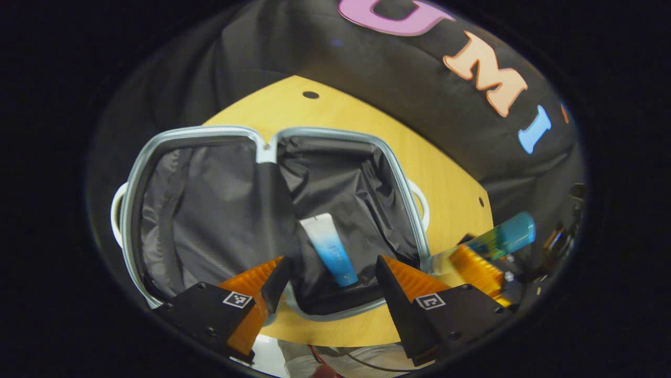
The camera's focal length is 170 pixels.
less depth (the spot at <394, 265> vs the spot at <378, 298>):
the spot at <394, 265>
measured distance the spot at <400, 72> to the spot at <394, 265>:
0.557 meters
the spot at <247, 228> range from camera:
0.180 meters
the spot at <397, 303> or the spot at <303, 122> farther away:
the spot at <303, 122>
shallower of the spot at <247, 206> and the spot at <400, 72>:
the spot at <247, 206>
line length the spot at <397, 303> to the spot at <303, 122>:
0.417 meters
